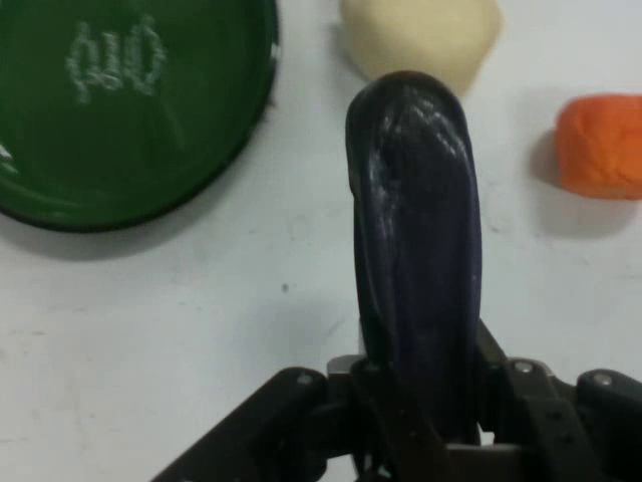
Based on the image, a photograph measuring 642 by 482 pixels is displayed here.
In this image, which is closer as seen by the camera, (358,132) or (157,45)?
(358,132)

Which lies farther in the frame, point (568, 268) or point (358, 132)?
point (568, 268)

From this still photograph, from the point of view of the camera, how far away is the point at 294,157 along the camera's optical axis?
36.2 cm

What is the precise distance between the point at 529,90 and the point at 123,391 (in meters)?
0.295

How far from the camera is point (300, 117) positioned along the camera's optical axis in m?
0.364

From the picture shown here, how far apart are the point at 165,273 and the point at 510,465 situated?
28.8cm

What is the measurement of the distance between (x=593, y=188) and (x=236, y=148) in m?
0.193

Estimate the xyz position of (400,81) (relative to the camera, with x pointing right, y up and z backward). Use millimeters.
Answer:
(19, 38, -148)

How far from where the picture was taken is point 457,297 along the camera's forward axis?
15.1 cm

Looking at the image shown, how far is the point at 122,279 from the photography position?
14.49 inches

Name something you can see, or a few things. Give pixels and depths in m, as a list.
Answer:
- eggplant (417, 241): 0.148 m

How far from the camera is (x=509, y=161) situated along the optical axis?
1.161ft

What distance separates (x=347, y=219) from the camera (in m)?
0.358

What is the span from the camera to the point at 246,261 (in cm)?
36.1

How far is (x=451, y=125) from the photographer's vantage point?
0.146m

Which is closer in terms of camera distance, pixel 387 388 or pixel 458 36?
pixel 387 388

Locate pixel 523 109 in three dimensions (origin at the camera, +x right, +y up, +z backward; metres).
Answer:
(0.117, 0.076, -0.354)

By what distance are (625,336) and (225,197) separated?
0.796 feet
